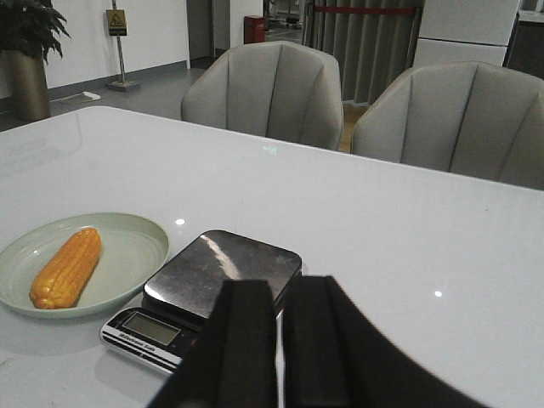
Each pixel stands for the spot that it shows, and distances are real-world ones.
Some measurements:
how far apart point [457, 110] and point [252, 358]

The straight-line distance between point [457, 110] and point [252, 358] is 1129 millimeters.

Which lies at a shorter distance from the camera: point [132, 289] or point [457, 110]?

Comparing point [132, 289] and point [457, 110], the smaller distance from the camera belongs to point [132, 289].

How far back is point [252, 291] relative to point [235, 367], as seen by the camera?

The extra depth of point [252, 291] over point [235, 367] is 30 millimeters.

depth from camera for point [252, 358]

The estimated depth of point [252, 358] from the camera is 78 millimeters.

